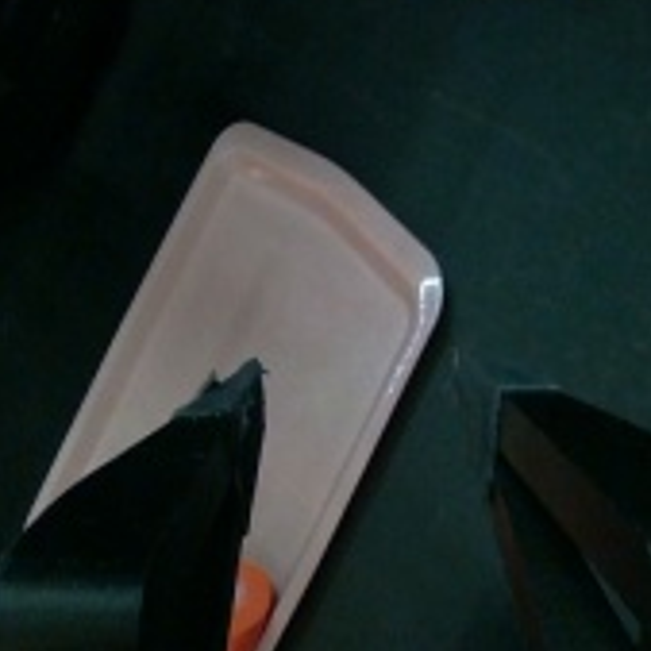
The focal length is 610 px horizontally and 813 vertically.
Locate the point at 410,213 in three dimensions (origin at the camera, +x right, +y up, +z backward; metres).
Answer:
(0.041, 0.040, -0.289)

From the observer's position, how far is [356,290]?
11.49 inches

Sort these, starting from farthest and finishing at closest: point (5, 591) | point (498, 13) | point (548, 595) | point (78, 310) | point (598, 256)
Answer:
point (78, 310) > point (498, 13) > point (598, 256) > point (548, 595) > point (5, 591)

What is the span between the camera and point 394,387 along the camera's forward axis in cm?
26.7

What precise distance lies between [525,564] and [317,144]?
9.53 inches

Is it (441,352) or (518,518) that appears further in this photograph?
(441,352)

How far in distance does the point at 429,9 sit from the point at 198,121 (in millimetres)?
155

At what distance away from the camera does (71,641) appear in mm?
71

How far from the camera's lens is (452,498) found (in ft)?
0.824

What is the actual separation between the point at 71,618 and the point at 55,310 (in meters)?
0.378

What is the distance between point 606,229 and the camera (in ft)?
0.790

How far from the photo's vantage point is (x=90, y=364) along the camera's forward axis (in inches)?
15.05

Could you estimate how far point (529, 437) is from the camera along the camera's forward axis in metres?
0.104

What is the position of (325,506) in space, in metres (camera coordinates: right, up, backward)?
(0.000, -0.060, -0.268)

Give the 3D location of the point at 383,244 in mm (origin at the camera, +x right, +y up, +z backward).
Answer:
(28, 29, -287)

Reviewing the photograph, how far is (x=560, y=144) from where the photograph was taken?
0.843 feet

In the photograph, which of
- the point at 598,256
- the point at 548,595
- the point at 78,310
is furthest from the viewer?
the point at 78,310

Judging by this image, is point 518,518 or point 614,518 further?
point 518,518

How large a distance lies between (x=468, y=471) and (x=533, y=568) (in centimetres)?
14.1

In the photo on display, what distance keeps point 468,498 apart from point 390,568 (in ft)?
0.129

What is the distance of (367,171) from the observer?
0.306 m
